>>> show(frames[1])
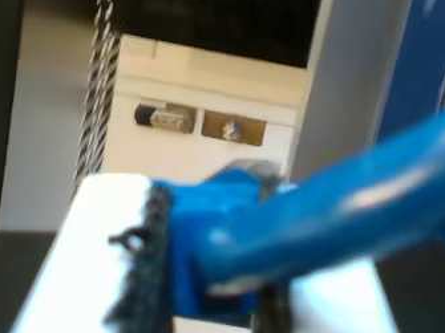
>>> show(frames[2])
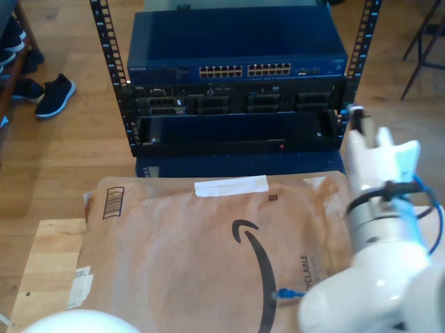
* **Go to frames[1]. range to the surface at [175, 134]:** 13.6 ft
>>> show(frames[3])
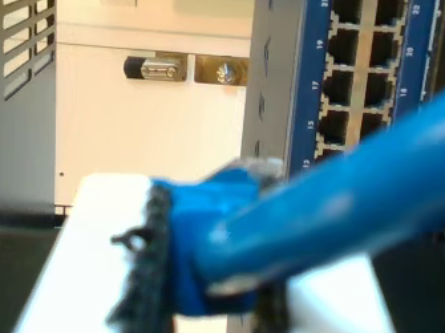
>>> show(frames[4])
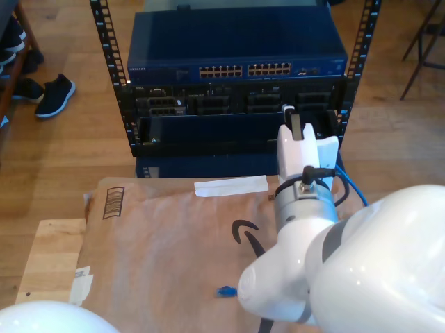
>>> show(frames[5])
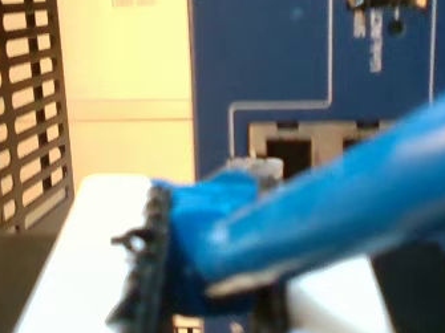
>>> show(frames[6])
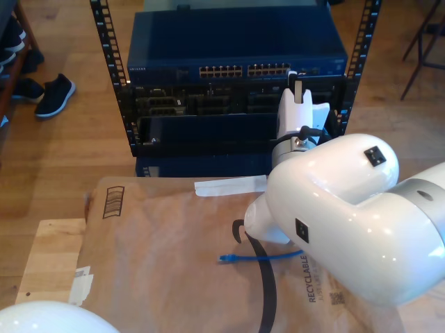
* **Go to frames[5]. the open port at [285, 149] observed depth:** 0.4 ft
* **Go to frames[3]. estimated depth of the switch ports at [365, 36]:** 0.9 ft
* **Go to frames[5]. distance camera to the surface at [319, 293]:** 0.3 ft
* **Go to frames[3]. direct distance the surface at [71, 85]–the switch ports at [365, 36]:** 11.9 ft
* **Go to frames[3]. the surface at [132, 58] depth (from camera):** 12.8 ft
